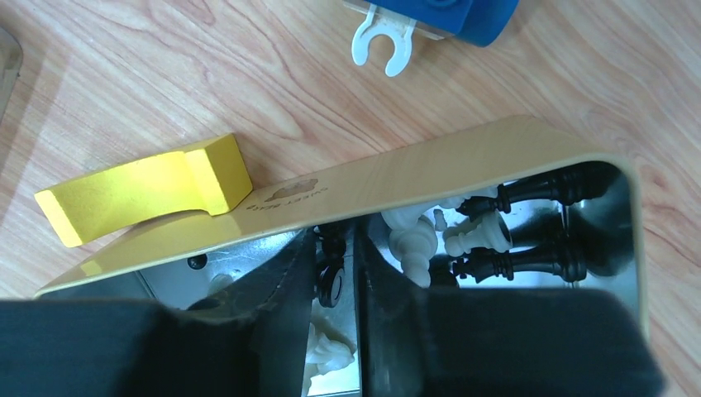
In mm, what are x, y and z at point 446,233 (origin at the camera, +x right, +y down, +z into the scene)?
(40, 15, 142)

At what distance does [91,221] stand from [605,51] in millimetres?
200

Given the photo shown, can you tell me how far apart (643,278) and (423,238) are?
0.064 meters

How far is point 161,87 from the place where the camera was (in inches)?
5.46

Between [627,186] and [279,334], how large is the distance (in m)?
0.092

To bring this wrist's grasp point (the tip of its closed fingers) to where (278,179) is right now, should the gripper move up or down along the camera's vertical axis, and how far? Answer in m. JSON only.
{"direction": "up", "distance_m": 0.025}

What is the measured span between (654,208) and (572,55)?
0.225 ft

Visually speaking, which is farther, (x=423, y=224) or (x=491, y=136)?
(x=423, y=224)

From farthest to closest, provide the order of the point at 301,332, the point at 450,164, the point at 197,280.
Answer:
the point at 197,280
the point at 301,332
the point at 450,164

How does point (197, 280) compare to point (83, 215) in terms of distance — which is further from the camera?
point (197, 280)

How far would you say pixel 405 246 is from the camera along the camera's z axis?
0.132 metres

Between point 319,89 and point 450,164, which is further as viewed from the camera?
point 319,89

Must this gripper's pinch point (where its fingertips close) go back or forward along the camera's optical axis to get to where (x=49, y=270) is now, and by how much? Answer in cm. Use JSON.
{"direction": "forward", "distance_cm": 3.1}

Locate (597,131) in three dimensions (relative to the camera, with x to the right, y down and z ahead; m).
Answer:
(0.090, -0.023, 0.127)

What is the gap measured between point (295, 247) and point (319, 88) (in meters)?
0.059

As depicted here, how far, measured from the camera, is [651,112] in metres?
0.123

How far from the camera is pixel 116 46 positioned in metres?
0.135

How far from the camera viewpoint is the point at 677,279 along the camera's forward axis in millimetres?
144

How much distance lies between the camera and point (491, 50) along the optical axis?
12.1cm

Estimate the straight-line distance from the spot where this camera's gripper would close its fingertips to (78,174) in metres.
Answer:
0.118

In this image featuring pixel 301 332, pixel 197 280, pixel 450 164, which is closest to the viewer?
pixel 450 164

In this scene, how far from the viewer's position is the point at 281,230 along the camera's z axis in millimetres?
100

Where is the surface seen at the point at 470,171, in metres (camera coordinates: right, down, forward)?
(0.033, -0.007, 0.094)

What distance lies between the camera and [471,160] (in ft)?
0.332

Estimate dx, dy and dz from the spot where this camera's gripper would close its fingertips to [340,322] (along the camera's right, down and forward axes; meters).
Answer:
(0.003, 0.042, 0.019)

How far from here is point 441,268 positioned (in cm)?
14.9

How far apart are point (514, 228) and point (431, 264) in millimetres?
36
